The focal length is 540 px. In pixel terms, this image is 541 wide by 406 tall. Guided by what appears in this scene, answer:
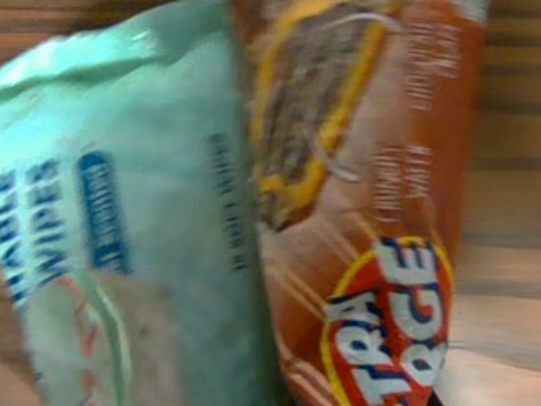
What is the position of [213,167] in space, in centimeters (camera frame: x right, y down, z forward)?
(-0.8, -0.6, 8.5)

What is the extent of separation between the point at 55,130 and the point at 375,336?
0.206ft

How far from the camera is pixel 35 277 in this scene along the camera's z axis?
0.092 m

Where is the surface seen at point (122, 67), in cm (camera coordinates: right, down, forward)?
(-2.3, -2.2, 9.2)

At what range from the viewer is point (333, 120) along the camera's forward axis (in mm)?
65

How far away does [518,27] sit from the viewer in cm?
10.3

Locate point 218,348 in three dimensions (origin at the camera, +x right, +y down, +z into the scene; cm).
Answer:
(-0.8, 2.3, 8.8)

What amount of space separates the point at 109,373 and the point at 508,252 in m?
0.081

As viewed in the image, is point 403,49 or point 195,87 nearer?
point 403,49

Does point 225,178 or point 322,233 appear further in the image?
point 225,178

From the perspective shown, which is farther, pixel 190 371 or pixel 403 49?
pixel 190 371

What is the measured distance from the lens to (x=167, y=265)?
0.288ft

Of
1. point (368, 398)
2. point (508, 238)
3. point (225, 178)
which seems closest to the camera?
point (368, 398)

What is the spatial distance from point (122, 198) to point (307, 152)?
3.6 cm

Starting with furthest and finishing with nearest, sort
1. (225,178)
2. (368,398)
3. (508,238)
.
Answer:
(508,238) > (225,178) > (368,398)

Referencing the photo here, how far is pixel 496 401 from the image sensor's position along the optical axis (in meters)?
0.118

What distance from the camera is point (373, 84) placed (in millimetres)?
65

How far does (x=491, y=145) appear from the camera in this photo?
0.108 meters

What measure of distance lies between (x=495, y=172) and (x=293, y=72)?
6.1 centimetres

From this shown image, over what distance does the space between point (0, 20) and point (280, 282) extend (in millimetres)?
88

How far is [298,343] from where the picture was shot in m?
0.064

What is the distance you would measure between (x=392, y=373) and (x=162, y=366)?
41mm

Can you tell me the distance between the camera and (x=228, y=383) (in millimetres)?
88
